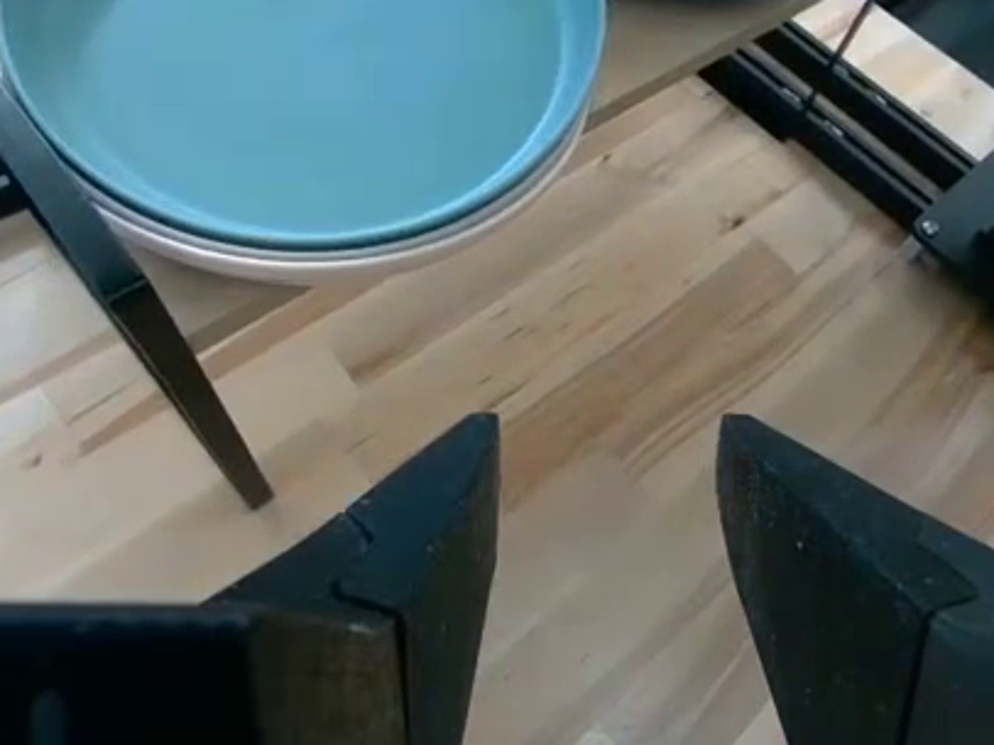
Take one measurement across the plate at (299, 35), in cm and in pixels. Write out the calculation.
Physical size ≈ 17.6 cm
Edges: (1, 57), (598, 57)
Size in pixels = 598 − 1 = 597 px
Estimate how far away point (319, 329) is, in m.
0.40
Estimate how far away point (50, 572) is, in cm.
31.5
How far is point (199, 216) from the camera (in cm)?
21.5
